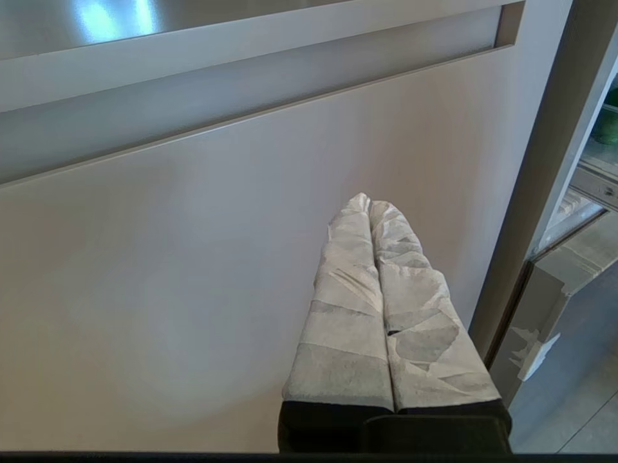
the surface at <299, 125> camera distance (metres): 0.258
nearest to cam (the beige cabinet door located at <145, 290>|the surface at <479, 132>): beige cabinet door located at <145, 290>
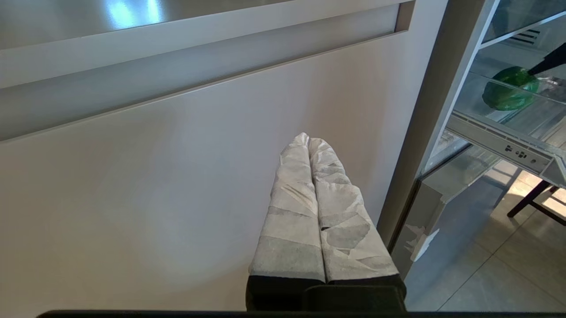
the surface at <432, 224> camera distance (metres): 0.553
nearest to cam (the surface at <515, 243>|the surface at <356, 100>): surface at <356, 100>
